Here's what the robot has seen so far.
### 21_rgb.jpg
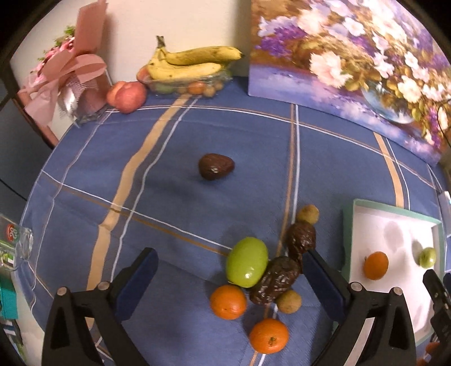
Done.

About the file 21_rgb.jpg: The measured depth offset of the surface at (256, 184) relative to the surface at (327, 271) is 142 mm.
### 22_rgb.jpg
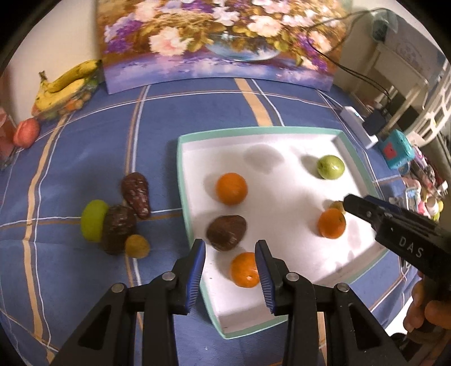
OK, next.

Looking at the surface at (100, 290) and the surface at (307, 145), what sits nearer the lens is the surface at (100, 290).
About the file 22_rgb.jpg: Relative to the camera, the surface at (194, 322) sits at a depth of 147 mm.
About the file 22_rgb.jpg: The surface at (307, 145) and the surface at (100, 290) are 368 mm apart.
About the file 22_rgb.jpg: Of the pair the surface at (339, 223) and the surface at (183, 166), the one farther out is the surface at (183, 166).
